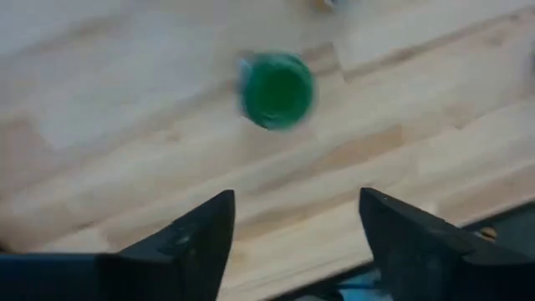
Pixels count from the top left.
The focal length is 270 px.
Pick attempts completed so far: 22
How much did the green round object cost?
I can't tell its price from the photo.
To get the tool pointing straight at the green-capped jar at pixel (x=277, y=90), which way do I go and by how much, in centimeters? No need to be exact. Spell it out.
Left: one centimetre, then up: four centimetres.
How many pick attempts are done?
22 pick attempts
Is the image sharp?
No, the picture is noticeably blurry.
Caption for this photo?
Gripper above a wooden tabletop
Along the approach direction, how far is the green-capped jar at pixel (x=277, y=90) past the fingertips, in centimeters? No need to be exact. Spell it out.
Six centimetres.
